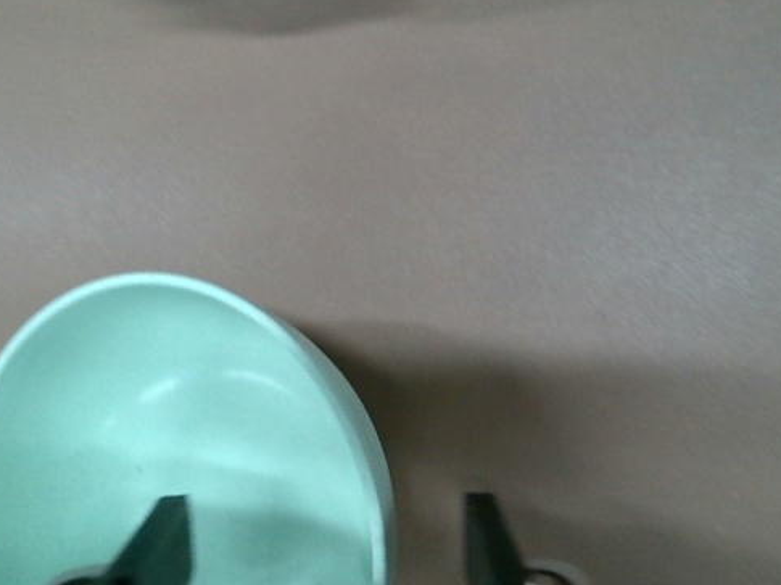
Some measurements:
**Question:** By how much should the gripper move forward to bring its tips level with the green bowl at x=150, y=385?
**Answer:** Approximately 4.8 centimetres

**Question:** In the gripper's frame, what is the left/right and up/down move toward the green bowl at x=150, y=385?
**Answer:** Left 6.1 centimetres and up 2.3 centimetres

